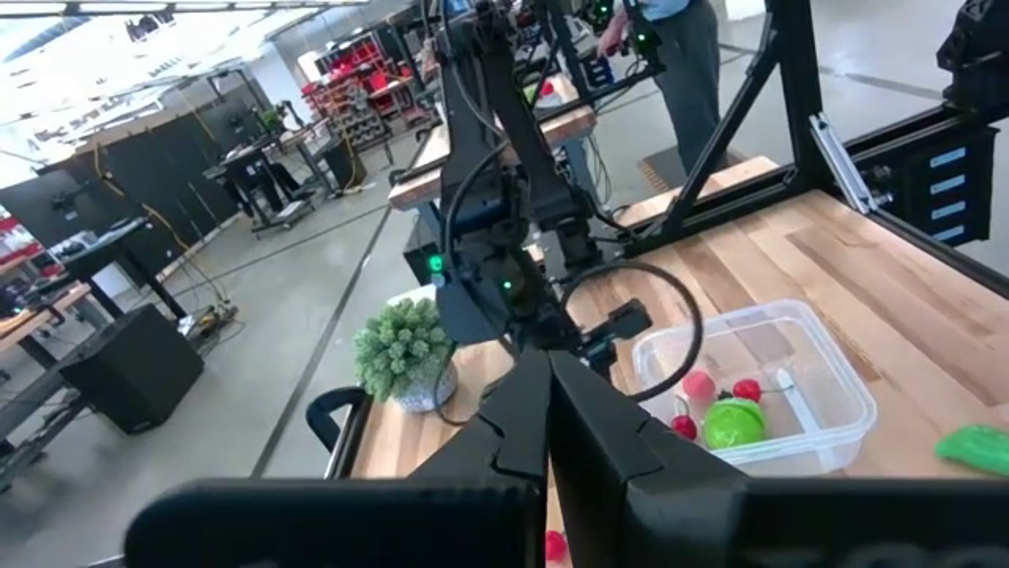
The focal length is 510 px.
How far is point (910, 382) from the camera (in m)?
0.437
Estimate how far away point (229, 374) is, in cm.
285.3
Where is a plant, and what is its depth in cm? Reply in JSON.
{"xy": [401, 344], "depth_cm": 61.2}
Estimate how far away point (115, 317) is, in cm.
312.7
